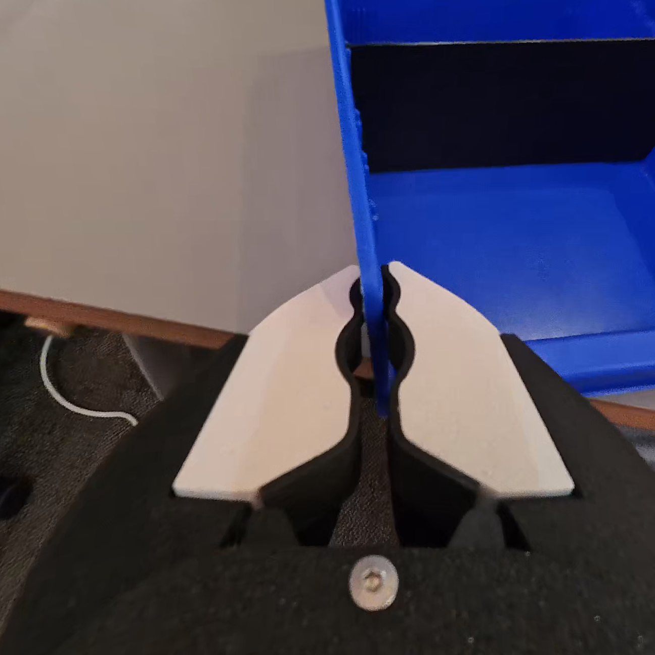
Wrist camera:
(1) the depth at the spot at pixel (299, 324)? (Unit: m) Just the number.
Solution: 0.100
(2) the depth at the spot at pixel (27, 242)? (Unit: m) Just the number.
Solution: 0.230
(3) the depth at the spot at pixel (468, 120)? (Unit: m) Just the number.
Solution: 0.202
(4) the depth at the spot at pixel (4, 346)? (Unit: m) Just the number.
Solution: 0.982
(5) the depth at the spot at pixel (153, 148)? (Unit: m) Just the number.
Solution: 0.255
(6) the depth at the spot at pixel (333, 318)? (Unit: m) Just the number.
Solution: 0.101
